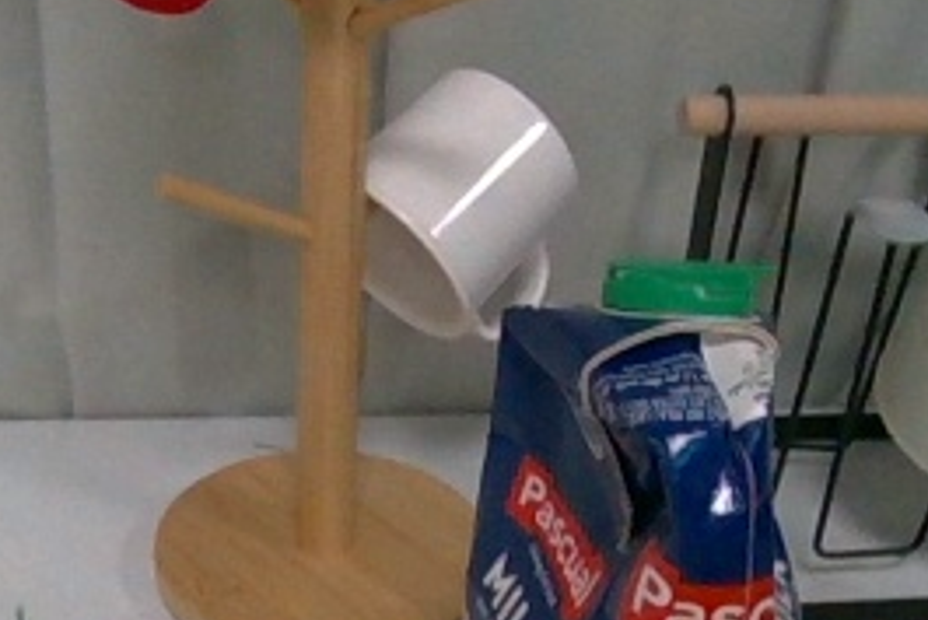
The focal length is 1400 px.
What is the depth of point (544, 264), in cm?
50.4
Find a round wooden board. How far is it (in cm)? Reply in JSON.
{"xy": [278, 604], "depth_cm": 48.6}
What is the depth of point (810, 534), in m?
0.545
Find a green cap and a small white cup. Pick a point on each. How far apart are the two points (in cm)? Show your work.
Green cap: pixel (674, 288), depth ≈ 28.2 cm
Small white cup: pixel (471, 173), depth ≈ 45.6 cm
Difference in the image plane ≈ 5.7 cm
Depth difference = 45.6 - 28.2 = 17.4 cm
Distance = √(difference in the image plane² + depth difference²) = √(5.7² + 17.4²) = 18.3 cm
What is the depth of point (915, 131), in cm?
46.8
